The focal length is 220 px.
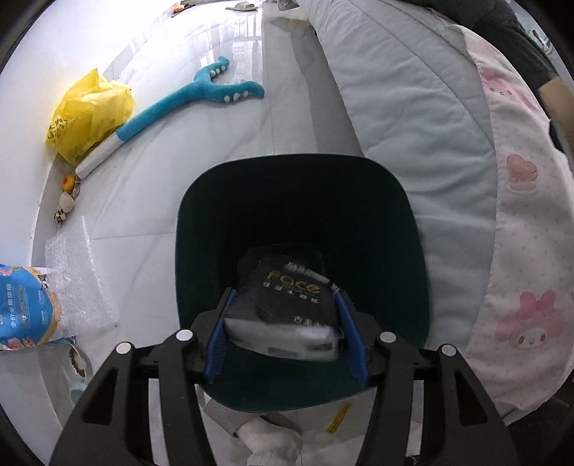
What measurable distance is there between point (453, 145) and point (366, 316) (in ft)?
0.604

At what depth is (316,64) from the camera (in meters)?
0.652

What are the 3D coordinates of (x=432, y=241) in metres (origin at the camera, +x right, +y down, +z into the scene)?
(0.143, 0.004, 0.182)

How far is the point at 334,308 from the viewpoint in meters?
0.104

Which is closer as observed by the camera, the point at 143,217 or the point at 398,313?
the point at 398,313

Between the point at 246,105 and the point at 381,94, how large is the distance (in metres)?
0.442

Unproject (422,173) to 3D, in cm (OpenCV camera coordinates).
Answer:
(14.7, -6.9, 19.8)

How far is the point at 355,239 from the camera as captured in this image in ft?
1.021

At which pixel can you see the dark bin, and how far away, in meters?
[380, 186], 0.216 meters

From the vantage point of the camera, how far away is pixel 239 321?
0.288 ft

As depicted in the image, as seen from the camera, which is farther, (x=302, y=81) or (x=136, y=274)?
(x=302, y=81)

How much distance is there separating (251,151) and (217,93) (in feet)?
0.783

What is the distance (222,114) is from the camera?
538mm

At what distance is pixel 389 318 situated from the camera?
9.16 inches

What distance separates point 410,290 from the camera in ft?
0.662

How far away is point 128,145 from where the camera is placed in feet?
1.590

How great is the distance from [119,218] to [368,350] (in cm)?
58.0

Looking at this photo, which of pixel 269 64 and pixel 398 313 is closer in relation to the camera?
pixel 398 313

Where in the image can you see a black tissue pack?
(287,308)

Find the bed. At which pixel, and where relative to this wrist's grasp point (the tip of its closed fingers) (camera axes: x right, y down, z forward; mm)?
(412, 108), offset (146, -184, 61)
